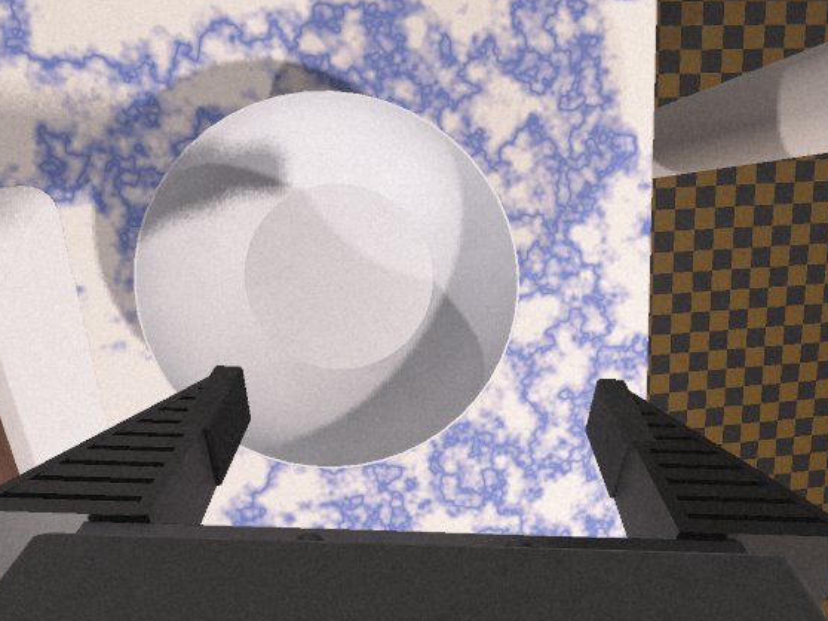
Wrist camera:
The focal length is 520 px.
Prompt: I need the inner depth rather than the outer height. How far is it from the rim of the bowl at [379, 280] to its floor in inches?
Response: 2.0

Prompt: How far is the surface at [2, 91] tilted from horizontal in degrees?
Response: 0

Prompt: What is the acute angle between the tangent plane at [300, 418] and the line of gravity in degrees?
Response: 41

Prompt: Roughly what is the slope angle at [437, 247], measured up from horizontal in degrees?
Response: 30

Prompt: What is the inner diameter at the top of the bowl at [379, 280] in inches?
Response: 6.9

